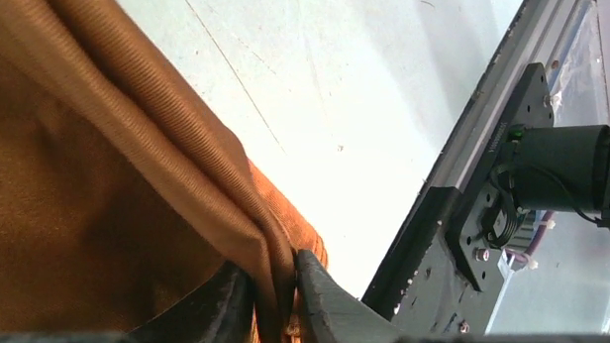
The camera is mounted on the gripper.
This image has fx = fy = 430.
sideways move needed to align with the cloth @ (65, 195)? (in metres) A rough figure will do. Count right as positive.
-0.06
